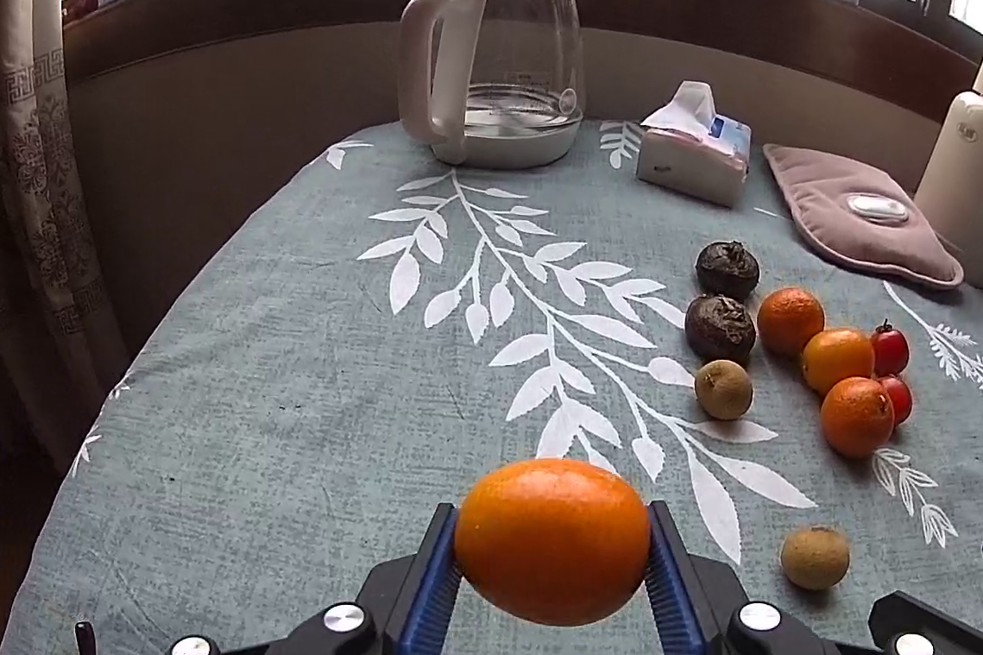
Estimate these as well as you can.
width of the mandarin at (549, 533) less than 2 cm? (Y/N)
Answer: N
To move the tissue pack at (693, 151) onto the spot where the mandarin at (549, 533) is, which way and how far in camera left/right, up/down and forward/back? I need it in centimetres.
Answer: 11.9 cm left, 22.2 cm down, 30.8 cm back
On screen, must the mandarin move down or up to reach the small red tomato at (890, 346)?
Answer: up
